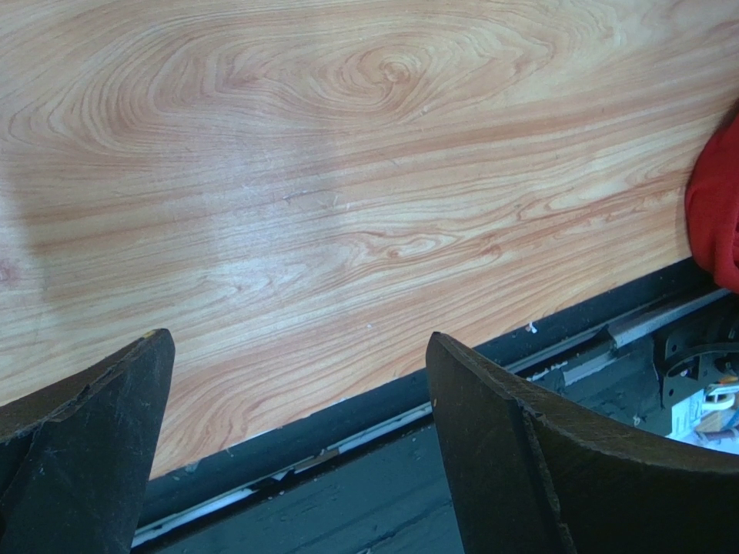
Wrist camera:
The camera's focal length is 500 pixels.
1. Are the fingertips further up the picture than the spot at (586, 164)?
no
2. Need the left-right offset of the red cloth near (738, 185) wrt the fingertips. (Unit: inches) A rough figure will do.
12 inches to the right
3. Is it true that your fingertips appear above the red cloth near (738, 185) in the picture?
no
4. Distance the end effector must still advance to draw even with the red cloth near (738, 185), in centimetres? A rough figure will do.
19 centimetres
